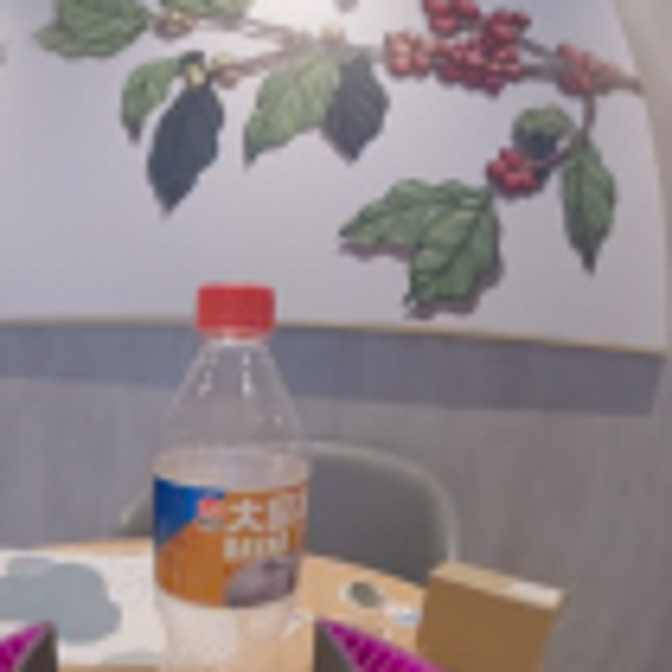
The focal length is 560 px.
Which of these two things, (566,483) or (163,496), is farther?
(566,483)

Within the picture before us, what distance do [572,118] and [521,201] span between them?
291mm

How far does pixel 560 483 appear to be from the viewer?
1.308 meters

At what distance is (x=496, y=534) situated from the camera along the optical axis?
1.320 metres

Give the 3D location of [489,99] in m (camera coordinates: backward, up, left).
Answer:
(-1.242, 0.576, -0.404)

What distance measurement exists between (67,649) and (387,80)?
1.300 m

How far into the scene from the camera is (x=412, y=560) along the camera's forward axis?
991mm

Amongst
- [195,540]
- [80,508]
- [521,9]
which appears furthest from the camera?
[80,508]

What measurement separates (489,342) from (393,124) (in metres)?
0.545

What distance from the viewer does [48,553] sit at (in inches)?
19.01

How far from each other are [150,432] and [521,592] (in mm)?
1187

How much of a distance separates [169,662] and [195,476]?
9.3 cm

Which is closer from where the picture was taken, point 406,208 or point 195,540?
point 195,540

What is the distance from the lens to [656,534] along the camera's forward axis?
4.283ft

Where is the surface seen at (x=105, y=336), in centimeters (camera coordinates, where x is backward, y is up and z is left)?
(-135.5, 1.0, 58.5)

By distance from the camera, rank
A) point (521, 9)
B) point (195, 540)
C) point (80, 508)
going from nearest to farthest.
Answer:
point (195, 540) → point (521, 9) → point (80, 508)

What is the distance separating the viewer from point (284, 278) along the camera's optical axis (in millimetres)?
1287

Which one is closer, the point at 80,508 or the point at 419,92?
the point at 419,92

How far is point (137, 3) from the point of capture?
50.45 inches

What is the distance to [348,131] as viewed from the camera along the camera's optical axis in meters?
1.264

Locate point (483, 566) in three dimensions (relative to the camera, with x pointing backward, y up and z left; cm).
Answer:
(-132.5, -56.2, -40.7)

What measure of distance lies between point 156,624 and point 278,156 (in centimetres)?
110.5

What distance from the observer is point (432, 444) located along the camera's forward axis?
4.331ft
